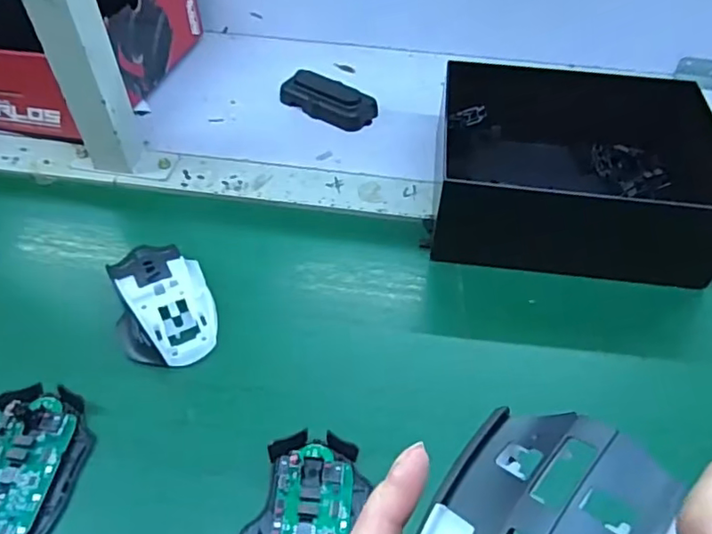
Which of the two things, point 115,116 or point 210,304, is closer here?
point 210,304

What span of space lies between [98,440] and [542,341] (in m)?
0.322

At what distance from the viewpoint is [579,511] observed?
0.507 ft

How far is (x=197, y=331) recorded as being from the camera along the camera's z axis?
0.424 meters

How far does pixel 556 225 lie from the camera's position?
46.1cm

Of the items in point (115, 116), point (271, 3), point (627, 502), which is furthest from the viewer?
point (271, 3)

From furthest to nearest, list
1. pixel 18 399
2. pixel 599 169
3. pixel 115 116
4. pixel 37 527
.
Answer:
pixel 599 169 > pixel 115 116 > pixel 18 399 > pixel 37 527

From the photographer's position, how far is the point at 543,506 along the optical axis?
0.157m

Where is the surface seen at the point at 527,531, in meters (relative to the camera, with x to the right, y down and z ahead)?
(0.046, 0.070, 0.153)

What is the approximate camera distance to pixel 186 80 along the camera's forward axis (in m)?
0.657

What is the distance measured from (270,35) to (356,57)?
0.383 ft

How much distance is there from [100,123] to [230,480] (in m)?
0.326

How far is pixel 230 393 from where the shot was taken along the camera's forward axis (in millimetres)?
406

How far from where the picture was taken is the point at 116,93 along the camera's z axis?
0.499 m

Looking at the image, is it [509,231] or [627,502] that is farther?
[509,231]

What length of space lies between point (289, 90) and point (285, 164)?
0.106 m

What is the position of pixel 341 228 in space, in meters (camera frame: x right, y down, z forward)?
(-0.013, -0.034, 0.512)

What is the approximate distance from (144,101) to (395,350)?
0.400m

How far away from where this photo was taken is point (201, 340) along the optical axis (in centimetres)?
42.4

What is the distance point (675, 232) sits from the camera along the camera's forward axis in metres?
0.433

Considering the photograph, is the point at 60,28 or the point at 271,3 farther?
the point at 271,3

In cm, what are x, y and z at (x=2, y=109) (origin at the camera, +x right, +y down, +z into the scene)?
(-34.7, -15.5, 56.4)

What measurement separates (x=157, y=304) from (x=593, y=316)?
335 millimetres
